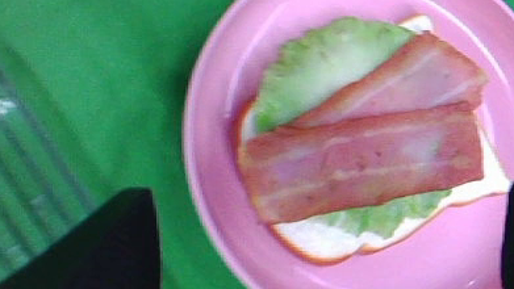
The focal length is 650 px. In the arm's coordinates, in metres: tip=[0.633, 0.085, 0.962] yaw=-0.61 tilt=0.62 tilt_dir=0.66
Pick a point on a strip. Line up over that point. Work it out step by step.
Strip: pixel (371, 160)
Going straight down, the gripper lands at: (229, 217)
Gap right in the image ~ 0.070 m
Gap up in the image ~ 0.029 m
Image right, in the arm's axes = (cos(yaw), sin(yaw)) = (cos(-0.61), sin(-0.61)) = (0.820, -0.573)
Image up, in the arm's axes = (-sin(yaw), cos(yaw)) = (0.573, 0.820)
Move = gap right * image right + gap up * image up = 0.070 * (0.820, -0.573) + 0.029 * (0.573, 0.820) = (0.074, -0.016) m
New position = tip + move = (0.633, 0.085) + (0.074, -0.016) = (0.707, 0.069) m
Length of the move = sqrt(0.074**2 + (-0.016)**2) = 0.076 m
Lined up before moving (within 0.02 m)? 0.076 >= 0.02, so no
